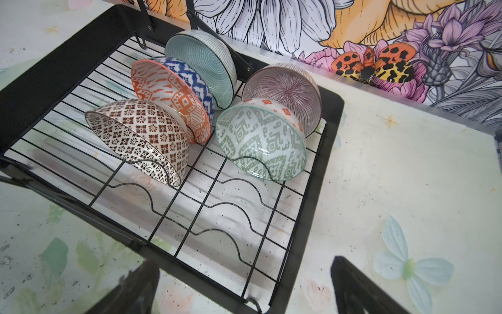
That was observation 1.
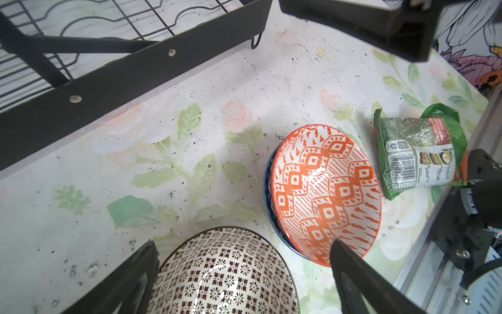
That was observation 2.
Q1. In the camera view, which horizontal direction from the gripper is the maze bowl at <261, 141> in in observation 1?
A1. right

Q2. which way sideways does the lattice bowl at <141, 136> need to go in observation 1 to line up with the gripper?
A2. right

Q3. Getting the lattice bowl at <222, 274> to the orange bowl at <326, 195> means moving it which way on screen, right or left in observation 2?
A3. right

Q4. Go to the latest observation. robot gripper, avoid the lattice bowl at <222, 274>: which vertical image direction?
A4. up

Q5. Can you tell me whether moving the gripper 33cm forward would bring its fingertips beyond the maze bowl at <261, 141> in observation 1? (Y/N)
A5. Y

